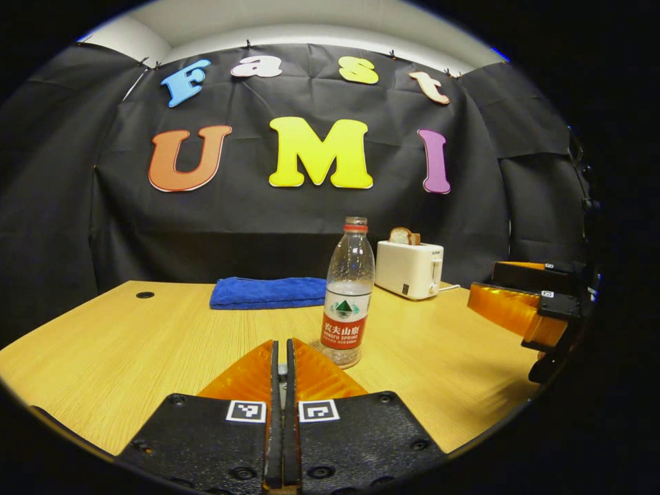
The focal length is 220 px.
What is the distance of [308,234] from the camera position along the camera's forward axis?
670 mm

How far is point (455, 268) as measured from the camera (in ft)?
2.477

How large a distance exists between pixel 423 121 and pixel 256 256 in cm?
93.7

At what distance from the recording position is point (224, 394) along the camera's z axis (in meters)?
0.071

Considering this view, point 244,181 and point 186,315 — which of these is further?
point 244,181

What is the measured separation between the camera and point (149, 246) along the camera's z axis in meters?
0.536

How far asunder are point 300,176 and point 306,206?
0.115 m

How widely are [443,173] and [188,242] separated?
0.968 metres

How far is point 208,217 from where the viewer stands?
589mm

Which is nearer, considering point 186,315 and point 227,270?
point 186,315

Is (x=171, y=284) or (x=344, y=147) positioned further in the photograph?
(x=344, y=147)

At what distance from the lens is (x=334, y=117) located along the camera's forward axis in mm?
688

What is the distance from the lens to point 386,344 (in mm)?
334

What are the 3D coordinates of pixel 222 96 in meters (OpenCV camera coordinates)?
(-0.379, -0.693, 0.598)

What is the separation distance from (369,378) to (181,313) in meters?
0.387

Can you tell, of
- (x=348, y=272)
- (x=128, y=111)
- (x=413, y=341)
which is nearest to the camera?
(x=348, y=272)

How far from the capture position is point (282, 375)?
0.098m

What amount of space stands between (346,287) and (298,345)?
12.8 cm

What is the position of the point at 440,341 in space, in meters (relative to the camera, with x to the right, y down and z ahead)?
(0.211, 0.186, 0.332)

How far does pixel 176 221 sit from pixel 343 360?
638 millimetres

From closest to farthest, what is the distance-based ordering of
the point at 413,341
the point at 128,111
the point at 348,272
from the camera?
1. the point at 348,272
2. the point at 413,341
3. the point at 128,111

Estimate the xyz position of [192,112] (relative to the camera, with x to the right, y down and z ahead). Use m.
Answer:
(-0.490, -0.608, 0.570)

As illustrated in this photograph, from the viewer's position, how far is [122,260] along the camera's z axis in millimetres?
507
